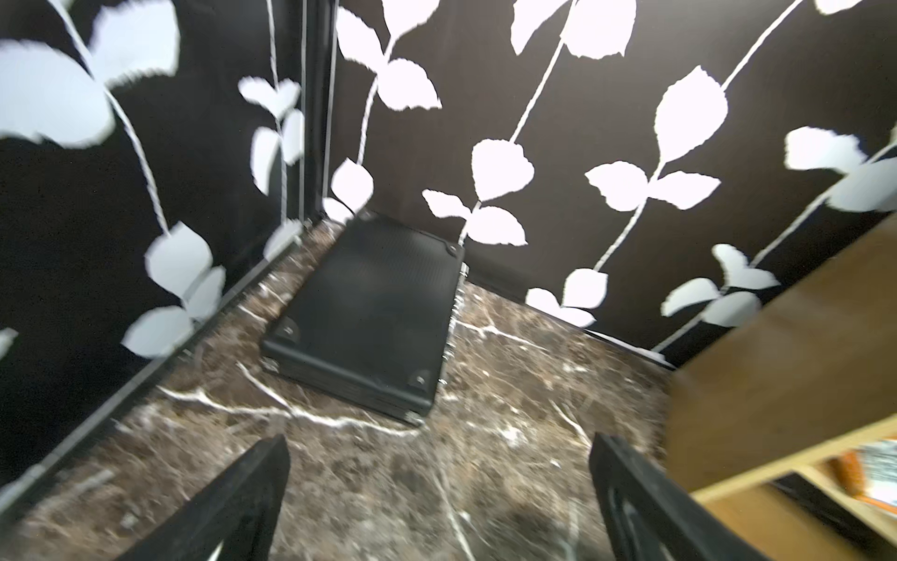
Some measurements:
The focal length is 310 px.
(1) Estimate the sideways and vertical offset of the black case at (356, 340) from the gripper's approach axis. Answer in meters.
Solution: It's 0.099 m to the left and 0.147 m down in the gripper's frame.
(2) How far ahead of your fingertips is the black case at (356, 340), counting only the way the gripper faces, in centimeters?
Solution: 23.6 cm more.
